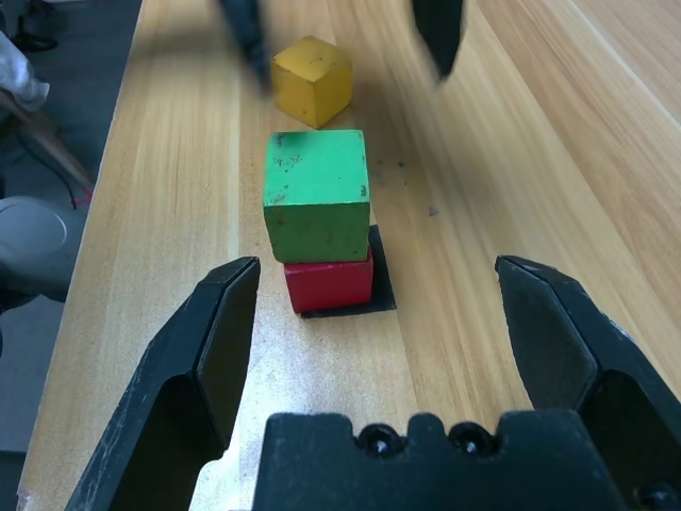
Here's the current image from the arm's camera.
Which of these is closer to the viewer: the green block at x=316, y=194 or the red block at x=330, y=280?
the green block

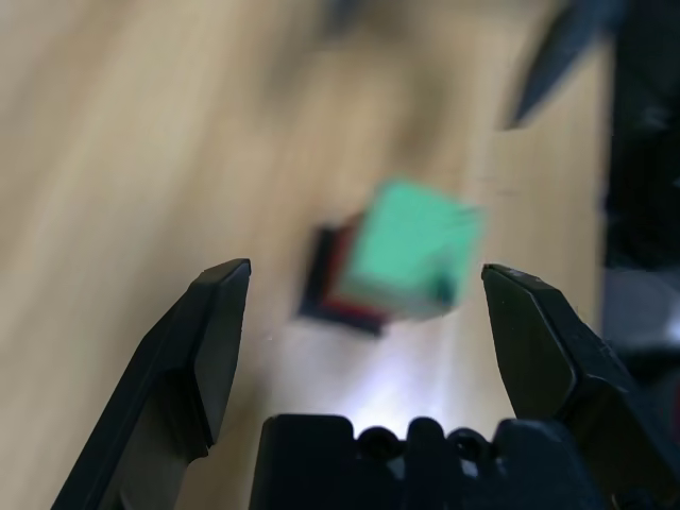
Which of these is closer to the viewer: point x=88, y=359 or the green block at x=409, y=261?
the green block at x=409, y=261

